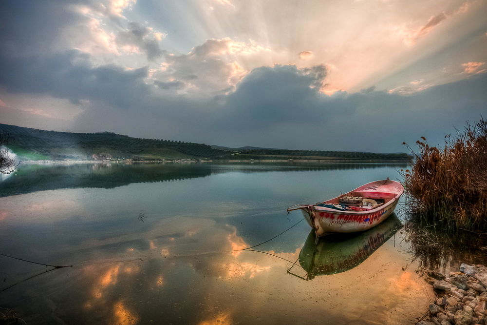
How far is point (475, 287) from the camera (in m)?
4.844
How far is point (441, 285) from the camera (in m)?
5.430
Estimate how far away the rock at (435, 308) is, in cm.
444.9
